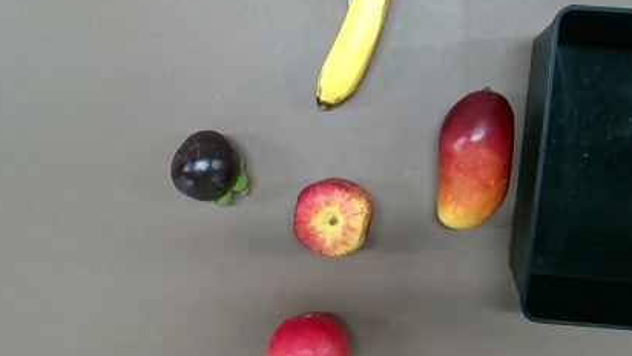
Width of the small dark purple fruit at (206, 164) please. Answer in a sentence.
From the image, the width of the small dark purple fruit at (206, 164) is estimated at 6.1 cm.

